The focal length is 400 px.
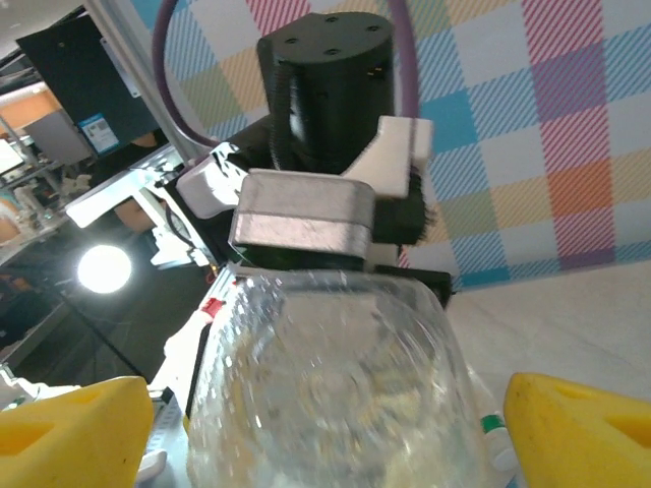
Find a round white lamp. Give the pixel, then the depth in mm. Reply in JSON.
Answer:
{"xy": [105, 268], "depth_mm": 1162}

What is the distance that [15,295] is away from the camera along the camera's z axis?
9.958ft

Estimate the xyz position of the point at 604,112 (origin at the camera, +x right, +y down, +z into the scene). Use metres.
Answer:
(0.406, -0.190, 0.566)

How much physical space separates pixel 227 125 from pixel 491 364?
579mm

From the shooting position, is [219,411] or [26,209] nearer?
[219,411]

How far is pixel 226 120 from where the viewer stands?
69.3 centimetres

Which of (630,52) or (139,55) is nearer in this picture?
(630,52)

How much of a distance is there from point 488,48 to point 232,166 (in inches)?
18.18

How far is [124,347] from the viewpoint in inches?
100.39

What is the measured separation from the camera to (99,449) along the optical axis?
0.07 meters

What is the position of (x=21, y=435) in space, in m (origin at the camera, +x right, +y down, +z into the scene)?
(-0.053, 0.034, 0.071)

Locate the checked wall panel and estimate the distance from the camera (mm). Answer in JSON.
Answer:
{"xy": [549, 153], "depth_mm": 614}

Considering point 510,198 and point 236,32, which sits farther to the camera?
point 510,198

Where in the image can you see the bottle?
[336, 386]

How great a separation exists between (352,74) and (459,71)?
1.577ft

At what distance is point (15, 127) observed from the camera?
3.19 metres

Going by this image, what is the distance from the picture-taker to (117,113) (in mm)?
788

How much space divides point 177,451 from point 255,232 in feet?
2.37

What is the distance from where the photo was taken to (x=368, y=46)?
0.17m

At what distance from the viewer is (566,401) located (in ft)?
0.24
